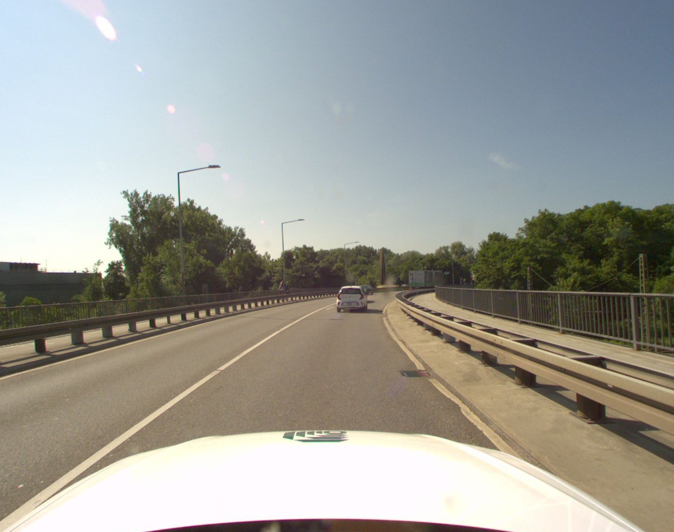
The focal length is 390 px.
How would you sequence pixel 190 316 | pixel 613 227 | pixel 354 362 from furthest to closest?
pixel 613 227, pixel 190 316, pixel 354 362

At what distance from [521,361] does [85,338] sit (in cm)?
1093

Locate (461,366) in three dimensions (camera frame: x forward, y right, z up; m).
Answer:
(6.66, 2.06, -1.68)

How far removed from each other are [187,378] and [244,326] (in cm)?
845

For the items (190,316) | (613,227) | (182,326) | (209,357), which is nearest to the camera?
(209,357)

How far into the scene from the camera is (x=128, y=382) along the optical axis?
593cm

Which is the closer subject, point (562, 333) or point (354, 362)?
point (354, 362)

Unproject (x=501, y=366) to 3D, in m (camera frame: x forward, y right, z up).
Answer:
(6.39, 2.61, -1.60)

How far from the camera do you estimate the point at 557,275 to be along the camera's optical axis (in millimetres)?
72213

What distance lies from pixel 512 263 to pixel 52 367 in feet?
247

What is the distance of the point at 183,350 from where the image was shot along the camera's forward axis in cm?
893

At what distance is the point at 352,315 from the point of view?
64.0ft

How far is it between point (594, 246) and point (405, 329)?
85752 mm

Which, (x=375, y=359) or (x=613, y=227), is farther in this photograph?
(x=613, y=227)

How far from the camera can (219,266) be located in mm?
78217

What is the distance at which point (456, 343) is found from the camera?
29.0 feet

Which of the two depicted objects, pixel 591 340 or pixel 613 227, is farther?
pixel 613 227

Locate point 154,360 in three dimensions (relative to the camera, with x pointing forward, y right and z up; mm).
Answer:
(7750, -3838, -1936)

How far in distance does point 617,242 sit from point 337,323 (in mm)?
82019

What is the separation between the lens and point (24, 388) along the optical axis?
554 cm

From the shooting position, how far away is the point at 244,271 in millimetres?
75025

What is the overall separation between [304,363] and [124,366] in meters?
3.44

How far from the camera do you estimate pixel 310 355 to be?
8.50 metres
